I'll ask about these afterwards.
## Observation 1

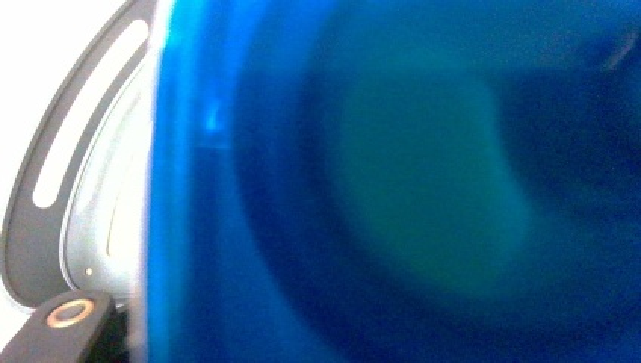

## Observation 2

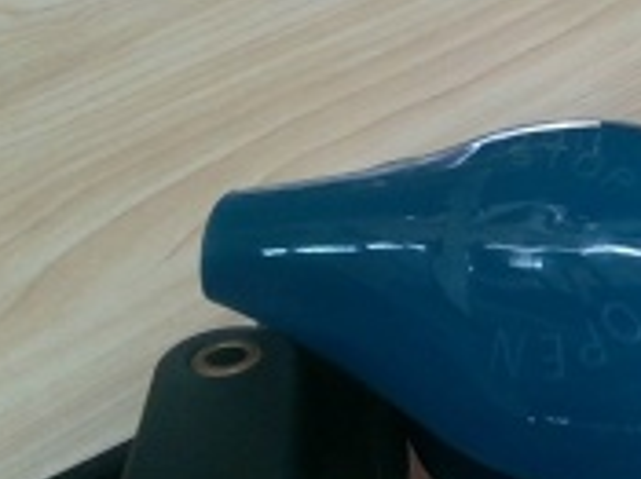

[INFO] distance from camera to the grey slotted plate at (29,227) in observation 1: 161 millimetres.
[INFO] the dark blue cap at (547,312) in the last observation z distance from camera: 68 millimetres.
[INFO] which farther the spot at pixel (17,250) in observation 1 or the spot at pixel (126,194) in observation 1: The spot at pixel (126,194) in observation 1.
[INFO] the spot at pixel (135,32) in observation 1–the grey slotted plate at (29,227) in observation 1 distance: 117 millimetres.
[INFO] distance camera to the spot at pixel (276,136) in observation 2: 262 millimetres.
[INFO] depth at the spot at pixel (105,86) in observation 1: 190 millimetres.
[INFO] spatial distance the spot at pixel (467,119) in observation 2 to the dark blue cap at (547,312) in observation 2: 191 millimetres.
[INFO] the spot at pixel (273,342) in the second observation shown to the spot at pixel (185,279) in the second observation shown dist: 167 millimetres.
